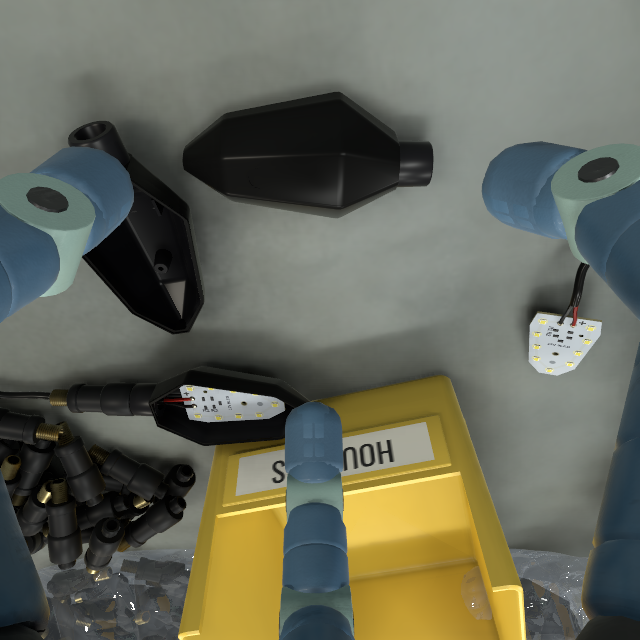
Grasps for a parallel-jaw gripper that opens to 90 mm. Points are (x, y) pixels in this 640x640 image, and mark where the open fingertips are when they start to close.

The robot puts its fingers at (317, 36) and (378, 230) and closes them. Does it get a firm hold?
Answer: Yes

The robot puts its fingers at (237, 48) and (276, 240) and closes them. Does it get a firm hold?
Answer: Yes

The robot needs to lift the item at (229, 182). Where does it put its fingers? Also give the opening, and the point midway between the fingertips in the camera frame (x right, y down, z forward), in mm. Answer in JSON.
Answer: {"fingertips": [[293, 50], [316, 236]], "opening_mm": 78, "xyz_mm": [-6, -68, 217]}

